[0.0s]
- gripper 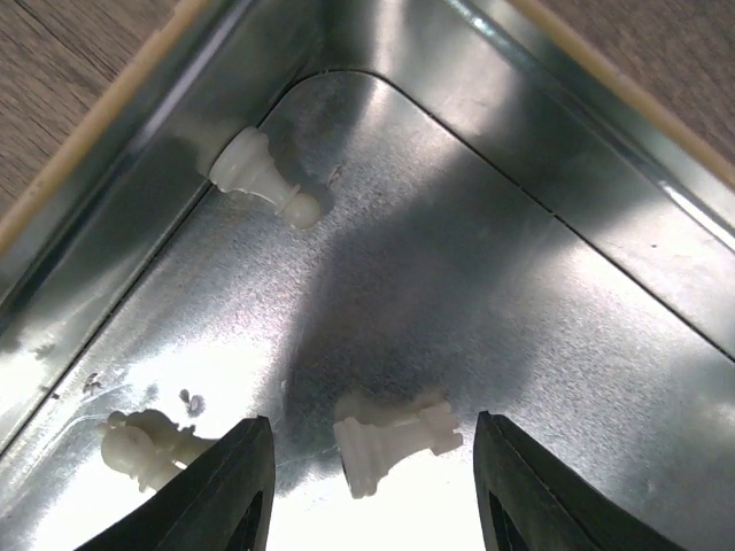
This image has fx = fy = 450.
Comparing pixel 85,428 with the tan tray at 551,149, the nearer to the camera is the tan tray at 551,149.
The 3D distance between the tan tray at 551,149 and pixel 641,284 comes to five centimetres.
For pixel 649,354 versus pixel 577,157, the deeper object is pixel 649,354.
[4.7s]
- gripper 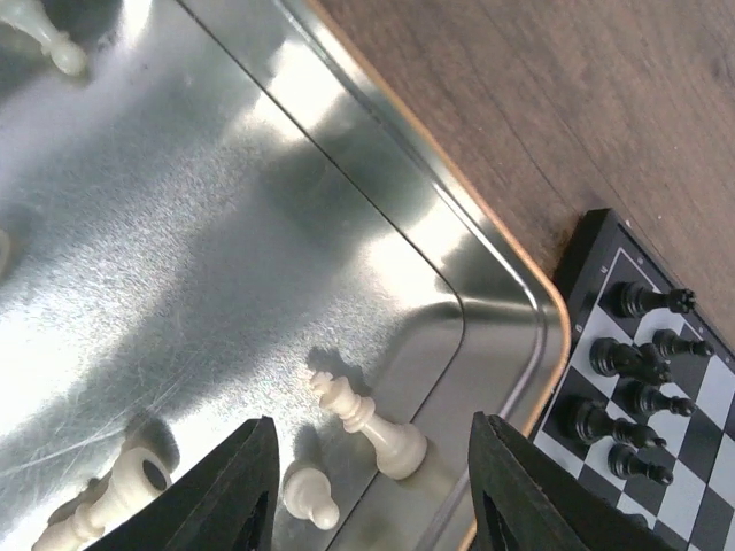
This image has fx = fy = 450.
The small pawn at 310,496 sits fifteen centimetres from the camera.
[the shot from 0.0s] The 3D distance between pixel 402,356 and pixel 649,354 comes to six centimetres.
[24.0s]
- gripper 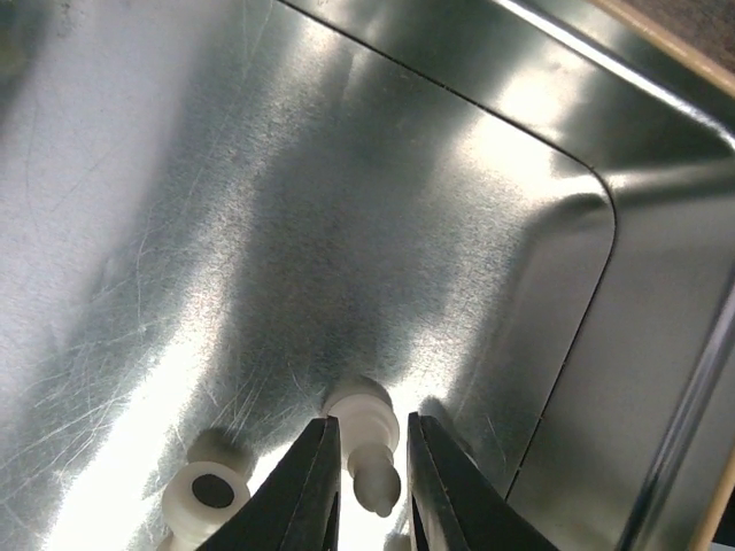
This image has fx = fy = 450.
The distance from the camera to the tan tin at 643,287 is eleven centimetres.
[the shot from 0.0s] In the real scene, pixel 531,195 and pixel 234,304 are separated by eight centimetres, point to point.
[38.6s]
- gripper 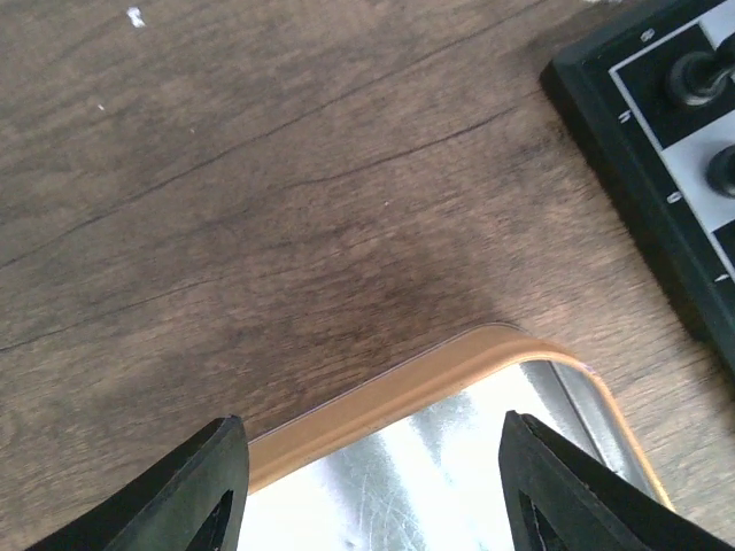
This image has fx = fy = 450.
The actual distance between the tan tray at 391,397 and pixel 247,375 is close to seven centimetres.
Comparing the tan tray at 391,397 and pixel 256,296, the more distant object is pixel 256,296.
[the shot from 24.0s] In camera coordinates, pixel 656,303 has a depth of ten centimetres.
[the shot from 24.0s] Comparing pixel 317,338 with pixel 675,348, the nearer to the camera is pixel 675,348.
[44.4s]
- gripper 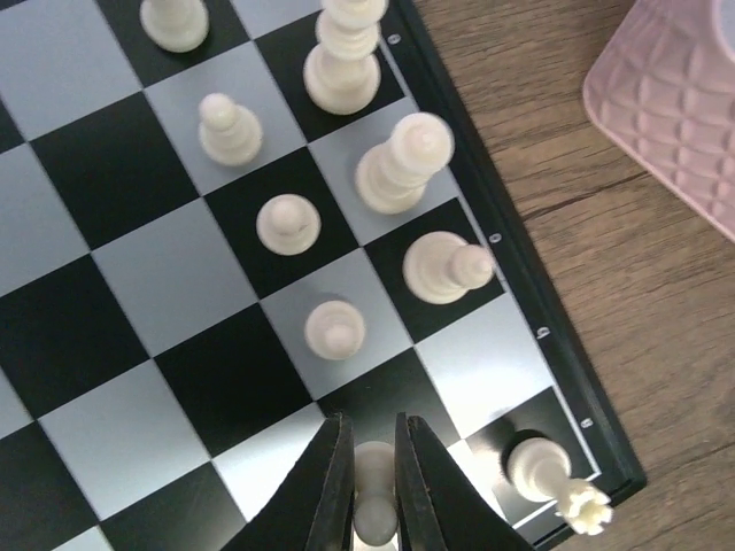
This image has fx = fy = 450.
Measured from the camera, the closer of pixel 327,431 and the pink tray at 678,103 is pixel 327,431.
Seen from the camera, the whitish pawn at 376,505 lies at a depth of eight centimetres.
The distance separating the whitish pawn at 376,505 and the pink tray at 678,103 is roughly thirteen centimetres.
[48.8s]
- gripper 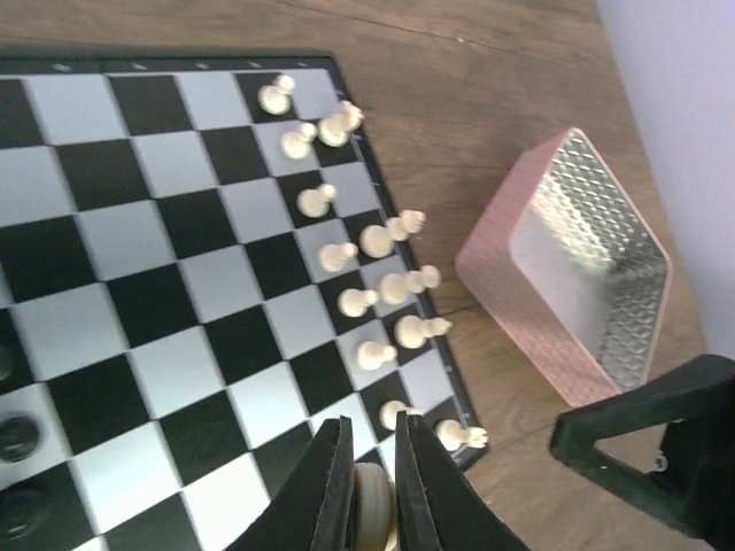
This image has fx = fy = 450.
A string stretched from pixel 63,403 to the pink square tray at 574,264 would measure forty centimetres.
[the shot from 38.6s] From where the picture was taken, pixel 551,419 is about seventeen centimetres away.
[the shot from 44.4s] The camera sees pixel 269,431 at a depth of twelve centimetres.
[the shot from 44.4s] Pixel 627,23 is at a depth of fourteen centimetres.
